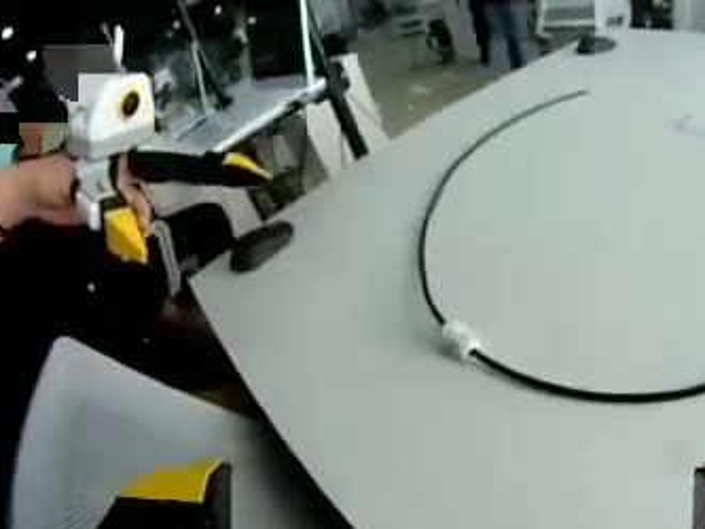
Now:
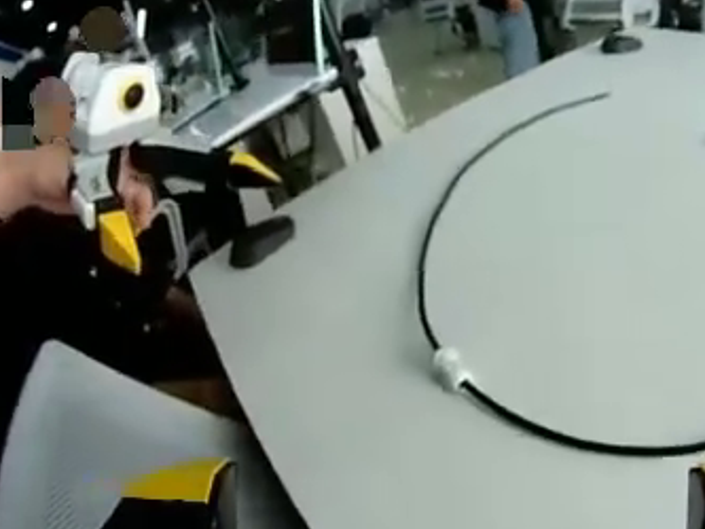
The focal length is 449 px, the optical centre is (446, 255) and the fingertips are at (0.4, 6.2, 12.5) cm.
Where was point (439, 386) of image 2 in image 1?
[448, 357]
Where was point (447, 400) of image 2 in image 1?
[457, 370]
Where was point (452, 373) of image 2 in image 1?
[461, 344]
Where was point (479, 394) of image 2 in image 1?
[488, 360]
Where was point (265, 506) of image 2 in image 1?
[285, 491]
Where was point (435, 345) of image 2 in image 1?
[441, 321]
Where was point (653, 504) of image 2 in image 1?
[653, 449]
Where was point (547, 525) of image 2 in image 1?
[560, 476]
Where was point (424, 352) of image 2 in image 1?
[431, 328]
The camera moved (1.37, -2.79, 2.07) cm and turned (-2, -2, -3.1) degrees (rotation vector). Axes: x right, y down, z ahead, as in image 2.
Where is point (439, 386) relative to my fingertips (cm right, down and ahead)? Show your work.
Match in image 1: (448, 357)
Lens distortion: small
Without the rotation = (448, 357) rotated by (2, 2, 3.1) degrees = (459, 341)
Disparity in y = 341 − 386 = -45 px
Pixels from centre = 341 − 255 = 86 px
Depth = (focal length × move down − pixels from centre × move ahead) ÷ disparity = (449 × (-2.79) − 86 × 2.07) ÷ (-45) = (-1252.71 − 178.02) ÷ (-45) = -1430.73 ÷ (-45) = 31.8 cm
Right of the camera ≈ -0.5 cm
Down from the camera ≈ 9.6 cm
Offset = (right, down, depth) − fingertips = (-0.5, 9.6, 31.8) − (0.4, 6.2, 12.5) = (-0.9, 3.4, 19.3) cm
Is that point where the fingertips would close? no
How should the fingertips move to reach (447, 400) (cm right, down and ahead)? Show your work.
Match in image 1: (457, 370)
Lens distortion: small
Without the rotation = (457, 370) rotated by (2, 2, 3.1) degrees = (467, 354)
Disparity in y = 354 − 400 = -46 px
Pixels from centre = 354 − 255 = 99 px
Depth = (focal length × move down − pixels from centre × move ahead) ÷ disparity = (449 × (-2.79) − 99 × 2.07) ÷ (-46) = (-1252.71 − 204.93) ÷ (-46) = -1457.64 ÷ (-46) = 31.7 cm
Right of the camera ≈ 0.1 cm
Down from the camera ≈ 10.7 cm
Offset = (right, down, depth) − fingertips = (0.1, 10.7, 31.7) − (0.4, 6.2, 12.5) = (-0.3, 4.5, 19.2) cm
Is that point where the fingertips would close? no
